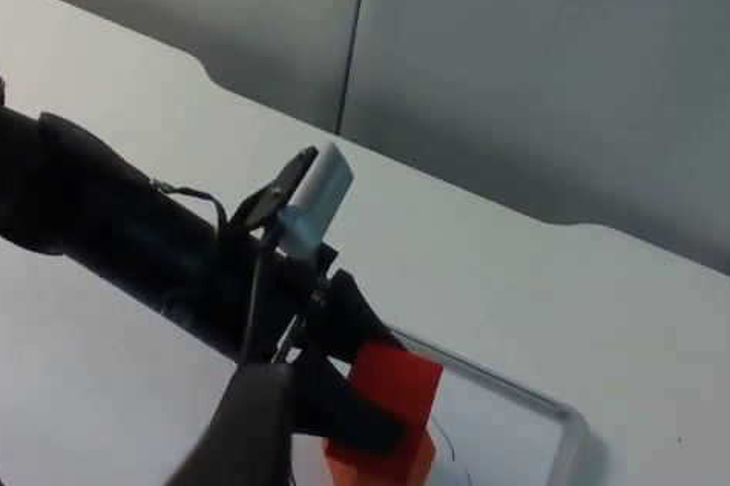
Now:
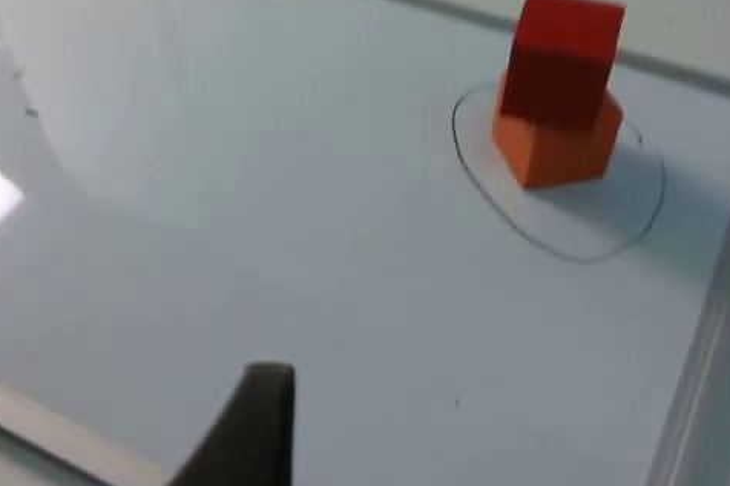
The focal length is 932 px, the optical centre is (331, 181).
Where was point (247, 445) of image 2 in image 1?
on the gripper
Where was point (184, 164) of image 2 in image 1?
[26, 466]
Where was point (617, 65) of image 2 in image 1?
[441, 367]
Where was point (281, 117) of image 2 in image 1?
[127, 412]
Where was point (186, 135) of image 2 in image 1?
[31, 431]
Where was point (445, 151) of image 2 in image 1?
hidden
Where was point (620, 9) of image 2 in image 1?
[435, 367]
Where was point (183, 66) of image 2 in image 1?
[37, 347]
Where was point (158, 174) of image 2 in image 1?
out of view
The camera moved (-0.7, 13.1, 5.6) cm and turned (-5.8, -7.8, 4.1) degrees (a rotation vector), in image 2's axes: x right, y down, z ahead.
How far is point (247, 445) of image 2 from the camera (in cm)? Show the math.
In image 1: it moves with the camera, so can't triangulate
Depth ≈ 9.2 cm
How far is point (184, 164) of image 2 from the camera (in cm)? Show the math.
In image 1: (26, 466)
Lens distortion: small
With the camera's turn undone = (26, 466) rotated by (5.8, 7.8, -4.1) degrees = (184, 373)
Parallax in y = 373 − 164 = 209 px
Pixels from centre = 373 − 181 = 192 px
Depth = (focal length × move down − pixels from centre × move ahead) ÷ parallax = (932 × 13.1 − 192 × 5.6) ÷ 209 = (12209.2 − 1075.2) ÷ 209 = 11134 ÷ 209 = 53.3 cm
